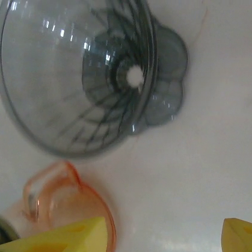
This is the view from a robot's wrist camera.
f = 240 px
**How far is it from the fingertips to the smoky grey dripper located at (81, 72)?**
12.6 cm from the fingertips.

